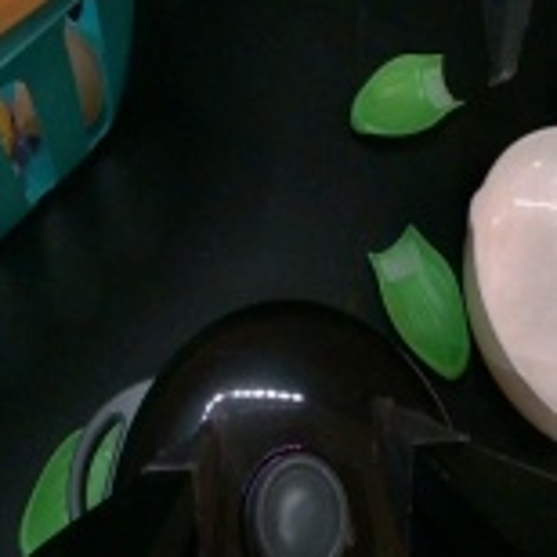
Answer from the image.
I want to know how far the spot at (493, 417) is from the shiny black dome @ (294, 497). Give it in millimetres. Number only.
134

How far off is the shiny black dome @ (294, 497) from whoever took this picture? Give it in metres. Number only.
0.151

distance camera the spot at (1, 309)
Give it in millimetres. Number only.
252

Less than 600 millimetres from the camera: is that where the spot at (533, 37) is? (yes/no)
yes

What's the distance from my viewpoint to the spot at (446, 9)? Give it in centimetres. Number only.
31.8

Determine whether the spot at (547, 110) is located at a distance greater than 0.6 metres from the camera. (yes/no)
no

